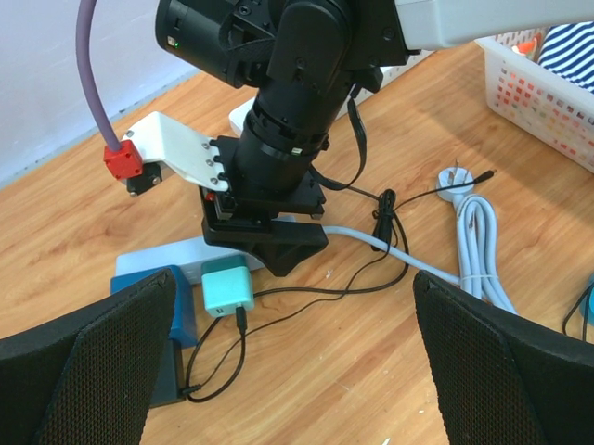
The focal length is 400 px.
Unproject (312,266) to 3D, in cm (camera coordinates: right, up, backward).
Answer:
(1.5, -4.4, -39.9)

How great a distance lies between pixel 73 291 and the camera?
41.3 centimetres

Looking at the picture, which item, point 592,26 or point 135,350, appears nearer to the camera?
point 135,350

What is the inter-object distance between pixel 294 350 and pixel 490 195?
25.6 cm

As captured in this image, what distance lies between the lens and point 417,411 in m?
0.324

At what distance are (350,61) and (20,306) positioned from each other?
0.415m

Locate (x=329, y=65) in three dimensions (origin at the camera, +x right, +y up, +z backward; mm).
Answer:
(16, 77, -197)

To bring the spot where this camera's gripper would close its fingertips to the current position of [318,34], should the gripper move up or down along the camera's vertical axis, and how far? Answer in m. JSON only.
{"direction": "up", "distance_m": 0.107}

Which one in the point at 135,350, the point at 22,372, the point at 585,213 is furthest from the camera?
the point at 585,213

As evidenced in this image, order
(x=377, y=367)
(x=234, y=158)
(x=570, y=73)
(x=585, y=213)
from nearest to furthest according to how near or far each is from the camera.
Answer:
(x=234, y=158) → (x=377, y=367) → (x=585, y=213) → (x=570, y=73)

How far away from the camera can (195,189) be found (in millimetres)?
463

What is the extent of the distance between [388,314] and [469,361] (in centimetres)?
27.3

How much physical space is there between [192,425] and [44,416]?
0.301m

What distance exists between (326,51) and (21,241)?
0.433 metres

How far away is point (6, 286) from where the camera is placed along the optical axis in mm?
425

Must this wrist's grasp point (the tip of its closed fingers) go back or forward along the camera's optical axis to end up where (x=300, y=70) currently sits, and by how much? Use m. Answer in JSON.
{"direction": "forward", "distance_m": 0.061}

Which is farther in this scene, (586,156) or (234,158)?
(586,156)

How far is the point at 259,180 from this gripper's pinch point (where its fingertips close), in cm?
15.0

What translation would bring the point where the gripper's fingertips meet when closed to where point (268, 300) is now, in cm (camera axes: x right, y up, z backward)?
(-2.5, -5.6, -23.7)

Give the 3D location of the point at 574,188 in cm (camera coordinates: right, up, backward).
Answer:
(28.5, 3.5, -41.0)

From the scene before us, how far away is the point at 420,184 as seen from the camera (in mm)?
433

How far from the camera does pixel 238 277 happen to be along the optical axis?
34.7cm

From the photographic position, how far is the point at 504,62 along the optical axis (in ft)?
1.277

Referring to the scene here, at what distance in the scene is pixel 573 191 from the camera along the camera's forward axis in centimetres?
40.9

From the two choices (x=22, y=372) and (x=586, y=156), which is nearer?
(x=22, y=372)

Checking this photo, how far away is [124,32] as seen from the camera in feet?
1.634

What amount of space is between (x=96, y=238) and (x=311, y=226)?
261 millimetres
